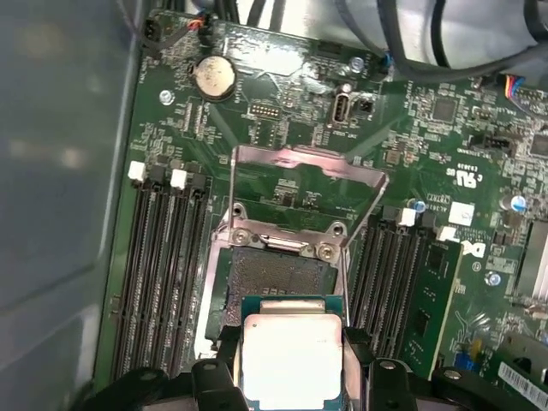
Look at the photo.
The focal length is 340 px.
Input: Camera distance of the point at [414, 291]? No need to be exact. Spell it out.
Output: Seven inches
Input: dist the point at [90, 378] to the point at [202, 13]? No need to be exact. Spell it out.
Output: Eight inches
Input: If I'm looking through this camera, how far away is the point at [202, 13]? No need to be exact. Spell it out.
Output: Six inches
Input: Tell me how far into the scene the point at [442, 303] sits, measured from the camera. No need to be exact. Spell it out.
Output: Six inches
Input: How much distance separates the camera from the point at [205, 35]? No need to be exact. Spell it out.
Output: Seven inches
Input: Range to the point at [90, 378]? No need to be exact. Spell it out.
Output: Eight inches
